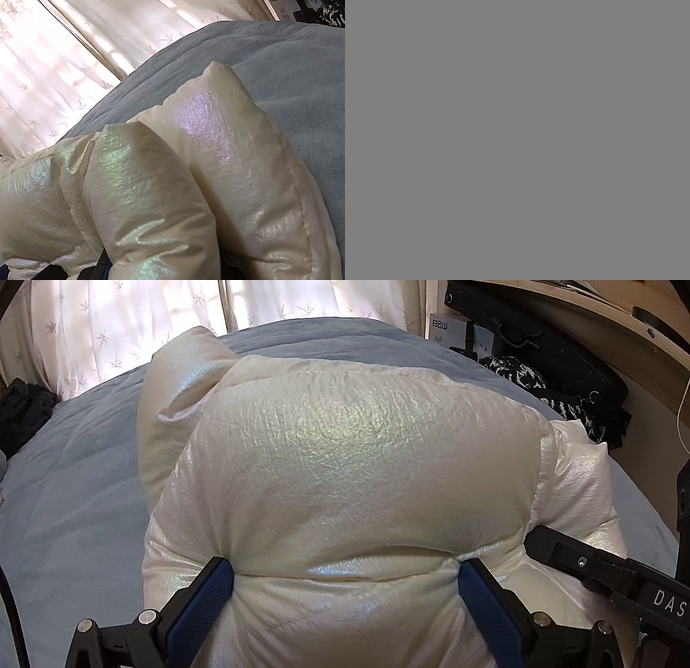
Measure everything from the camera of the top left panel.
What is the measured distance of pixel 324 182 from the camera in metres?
0.116

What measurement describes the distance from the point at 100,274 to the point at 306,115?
19.1cm

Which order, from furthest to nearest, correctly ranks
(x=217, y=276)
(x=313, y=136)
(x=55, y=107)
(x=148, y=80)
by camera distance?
(x=55, y=107) → (x=148, y=80) → (x=313, y=136) → (x=217, y=276)

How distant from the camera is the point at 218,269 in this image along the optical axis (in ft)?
0.239

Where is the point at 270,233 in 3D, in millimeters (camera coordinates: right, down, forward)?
(41, 36, 81)

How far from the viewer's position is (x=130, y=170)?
0.270 feet

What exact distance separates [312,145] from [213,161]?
9.6cm

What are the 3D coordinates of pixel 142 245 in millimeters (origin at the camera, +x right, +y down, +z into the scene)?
(-10, 36, 71)

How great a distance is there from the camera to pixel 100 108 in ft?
3.109

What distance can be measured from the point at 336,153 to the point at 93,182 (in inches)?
5.85

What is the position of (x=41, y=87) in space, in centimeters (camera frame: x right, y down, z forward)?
(-75.7, -35.1, 115.1)

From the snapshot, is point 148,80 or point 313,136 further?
point 148,80

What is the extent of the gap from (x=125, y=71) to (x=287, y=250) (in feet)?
4.075

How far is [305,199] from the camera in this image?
82 mm

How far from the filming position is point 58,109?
123.4 centimetres

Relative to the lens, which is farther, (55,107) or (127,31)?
(55,107)

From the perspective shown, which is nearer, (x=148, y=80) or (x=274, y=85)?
(x=274, y=85)

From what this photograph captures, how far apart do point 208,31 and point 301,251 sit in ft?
2.851

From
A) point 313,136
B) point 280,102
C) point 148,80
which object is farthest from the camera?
point 148,80

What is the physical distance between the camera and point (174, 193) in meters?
0.079

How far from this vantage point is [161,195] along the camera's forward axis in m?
0.078

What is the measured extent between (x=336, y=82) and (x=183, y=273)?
223 millimetres

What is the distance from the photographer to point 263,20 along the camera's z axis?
0.499 metres
